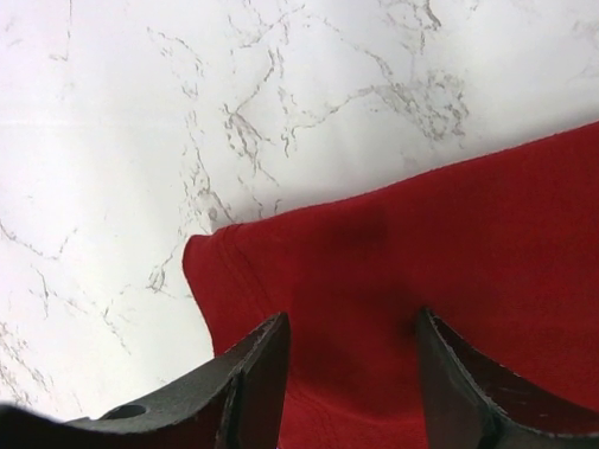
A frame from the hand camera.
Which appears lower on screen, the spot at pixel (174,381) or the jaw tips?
The spot at pixel (174,381).
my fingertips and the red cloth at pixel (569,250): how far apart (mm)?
~68 mm.
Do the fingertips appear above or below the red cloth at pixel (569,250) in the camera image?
Below.
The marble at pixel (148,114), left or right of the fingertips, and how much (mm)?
75 mm to the left.
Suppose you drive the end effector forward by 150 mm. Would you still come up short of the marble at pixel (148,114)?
No.
